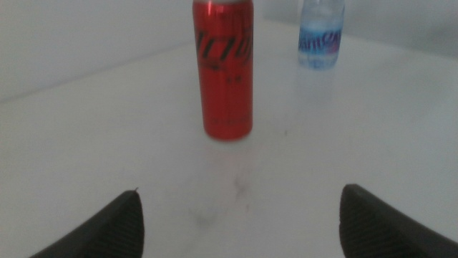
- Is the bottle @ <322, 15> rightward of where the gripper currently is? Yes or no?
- Yes
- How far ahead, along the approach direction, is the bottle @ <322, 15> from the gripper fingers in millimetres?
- The fingertips would come level with the bottle @ <322, 15> after a forward move of 383 mm.
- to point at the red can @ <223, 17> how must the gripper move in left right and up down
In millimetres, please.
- The sideways and vertical offset from the gripper's axis to the red can @ <223, 17> is 8 mm to the left and 62 mm up.
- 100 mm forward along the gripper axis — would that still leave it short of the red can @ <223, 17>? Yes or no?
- Yes
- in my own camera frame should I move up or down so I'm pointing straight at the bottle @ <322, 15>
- In the camera picture, the jaws need to travel toward the bottle @ <322, 15> by going up.
